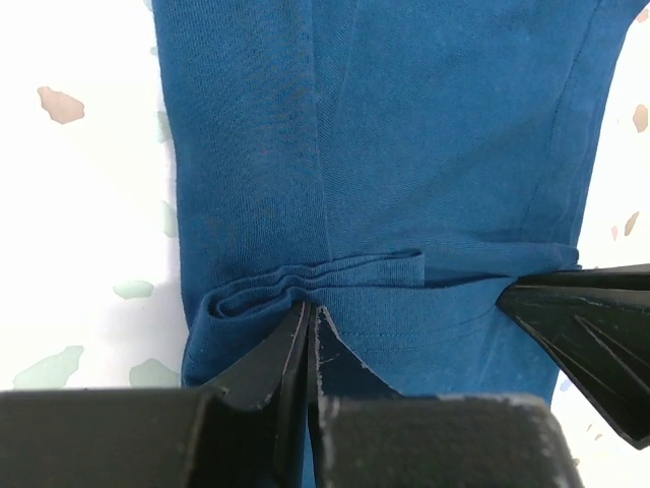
Looking at the spot at pixel (500,151) and the navy t-shirt @ (406,132), what sits nearer the lens is the navy t-shirt @ (406,132).
The range from the camera to the spot at pixel (197,217) is 12.7cm.
From where the picture was taken, the spot at pixel (523,100) is about 18.1cm away.
Depth comparison of the spot at pixel (33,256) and the spot at pixel (354,271): the farther is the spot at pixel (354,271).
The navy t-shirt @ (406,132) lies at a distance from the spot at pixel (175,122) of about 8.7cm.
The spot at pixel (159,263) sits 12.9cm from the camera.
The distance from the camera to the spot at pixel (175,122) is 11.8cm.
